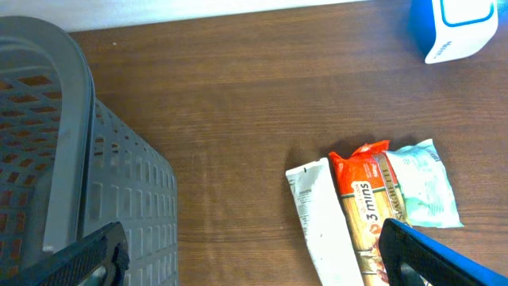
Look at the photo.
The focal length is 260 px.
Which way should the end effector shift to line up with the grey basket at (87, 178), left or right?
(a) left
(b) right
(a) left

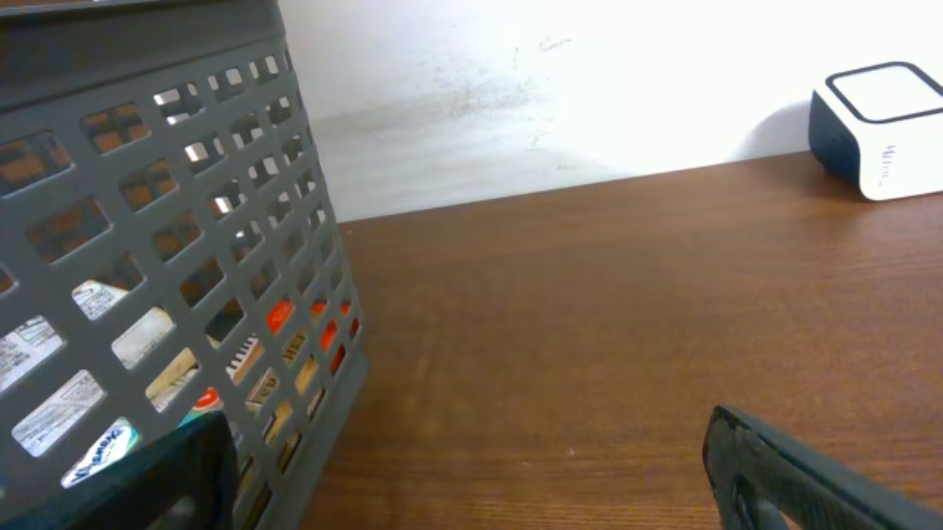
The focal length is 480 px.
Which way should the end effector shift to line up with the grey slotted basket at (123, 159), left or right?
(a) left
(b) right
(a) left

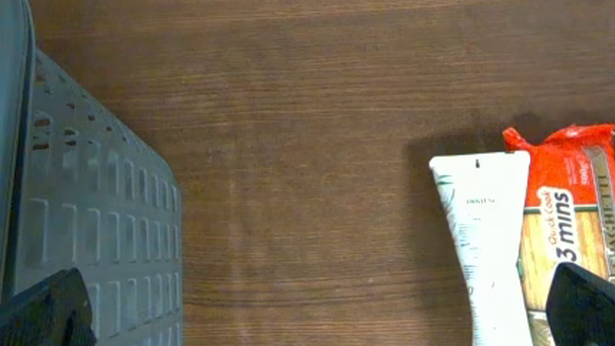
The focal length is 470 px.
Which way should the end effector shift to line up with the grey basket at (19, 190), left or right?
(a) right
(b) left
(b) left

